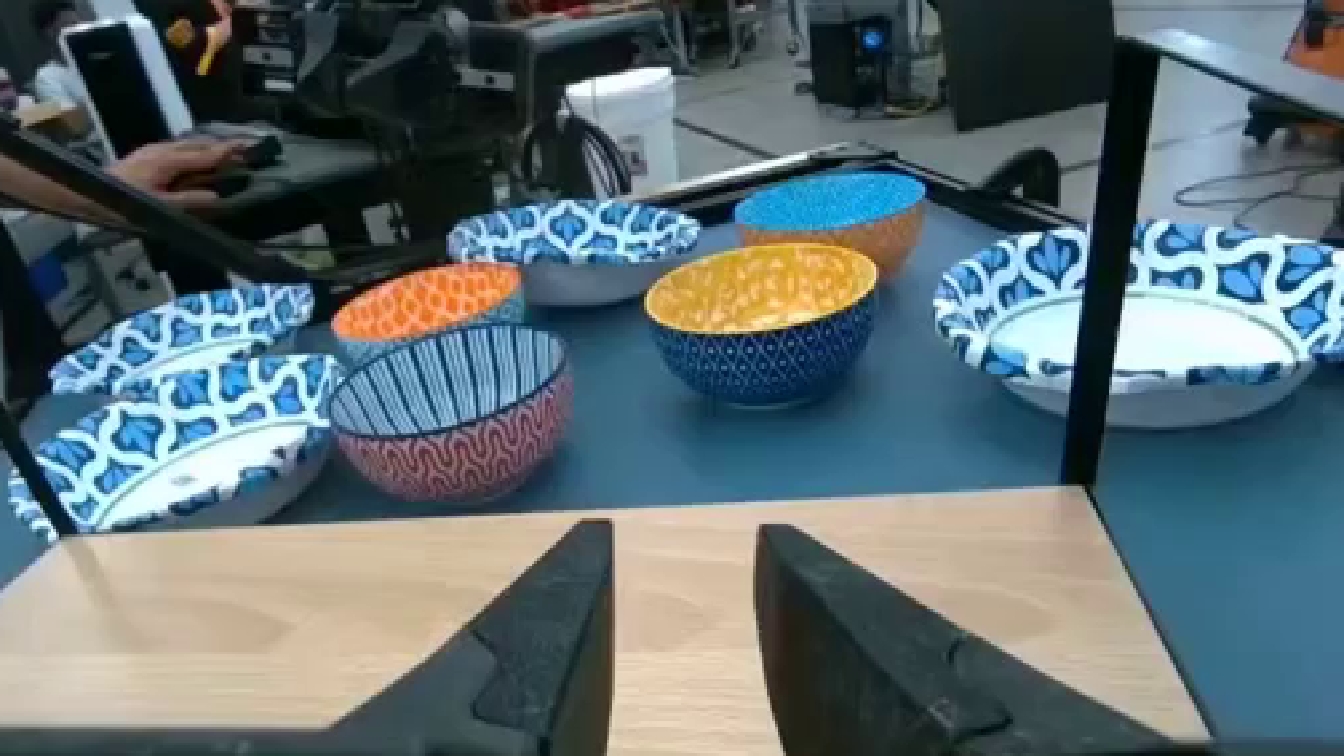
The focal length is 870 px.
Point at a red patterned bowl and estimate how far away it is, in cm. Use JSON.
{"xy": [426, 402], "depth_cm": 45.5}
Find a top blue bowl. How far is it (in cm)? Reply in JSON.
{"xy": [818, 204], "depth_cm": 60.1}
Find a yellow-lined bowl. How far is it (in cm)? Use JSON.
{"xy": [765, 361], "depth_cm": 41.0}
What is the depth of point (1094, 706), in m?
0.061
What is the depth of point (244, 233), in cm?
98.7
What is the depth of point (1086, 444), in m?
0.272
